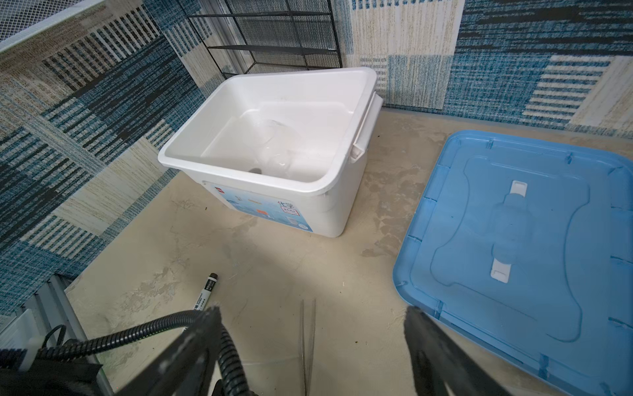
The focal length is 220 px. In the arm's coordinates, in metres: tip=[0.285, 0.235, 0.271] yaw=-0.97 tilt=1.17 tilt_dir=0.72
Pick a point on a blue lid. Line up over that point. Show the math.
Blue lid: at (515, 260)
Spot straight below the gripper: (362, 367)
Gap right in the image ≈ 0.221 m
Gap up in the image ≈ 0.105 m
Image right, in the arm's axes = (cos(yaw), sin(yaw)) = (cos(-0.97), sin(-0.97)) = (0.565, -0.825)
Image up, in the arm's axes = (-sin(yaw), cos(yaw)) = (0.825, 0.565)
Move = gap right * image right + gap up * image up = 0.221 * (0.565, -0.825) + 0.105 * (0.825, 0.565) = (0.211, -0.123) m
New position = tip + move = (0.285, 0.235) + (0.211, -0.123) = (0.496, 0.112) m
Length of the move = sqrt(0.211^2 + (-0.123)^2) = 0.244 m
Lined up before the move (within 0.02 m)? 0.244 >= 0.02, so no
